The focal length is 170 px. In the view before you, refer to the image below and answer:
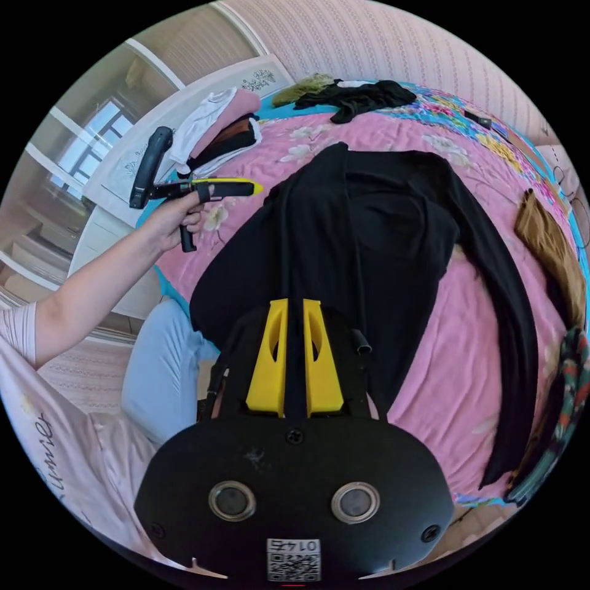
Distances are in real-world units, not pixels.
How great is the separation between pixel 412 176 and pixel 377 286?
0.20 metres

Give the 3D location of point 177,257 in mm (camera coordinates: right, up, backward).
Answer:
(-283, 105, -344)

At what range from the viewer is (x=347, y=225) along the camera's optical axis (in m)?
0.20

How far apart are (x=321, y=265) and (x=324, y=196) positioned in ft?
0.36

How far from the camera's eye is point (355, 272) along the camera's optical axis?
18.4 cm

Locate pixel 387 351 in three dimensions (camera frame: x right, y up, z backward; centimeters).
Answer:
(9.1, -5.0, -15.5)

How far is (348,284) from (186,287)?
1.022 feet

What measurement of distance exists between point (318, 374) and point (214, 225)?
0.36m

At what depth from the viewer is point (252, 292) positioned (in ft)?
0.77

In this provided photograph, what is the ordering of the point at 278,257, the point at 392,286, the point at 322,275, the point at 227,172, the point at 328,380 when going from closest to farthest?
the point at 328,380 → the point at 392,286 → the point at 322,275 → the point at 278,257 → the point at 227,172

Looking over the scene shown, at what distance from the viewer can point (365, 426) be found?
4.5cm

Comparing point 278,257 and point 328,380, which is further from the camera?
point 278,257

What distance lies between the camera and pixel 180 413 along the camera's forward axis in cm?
24.2

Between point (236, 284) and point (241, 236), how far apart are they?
8.0 centimetres

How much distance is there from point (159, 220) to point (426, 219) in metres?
0.34

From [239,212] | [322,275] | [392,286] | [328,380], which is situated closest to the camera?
[328,380]

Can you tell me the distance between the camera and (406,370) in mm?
143

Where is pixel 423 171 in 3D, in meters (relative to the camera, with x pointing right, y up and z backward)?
(0.207, 0.213, -0.184)

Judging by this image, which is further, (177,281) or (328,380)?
(177,281)

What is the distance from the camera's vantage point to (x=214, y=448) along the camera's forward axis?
39 millimetres

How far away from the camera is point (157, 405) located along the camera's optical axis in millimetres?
216

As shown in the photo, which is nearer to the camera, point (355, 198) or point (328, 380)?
point (328, 380)

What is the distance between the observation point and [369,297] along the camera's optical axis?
17.4cm
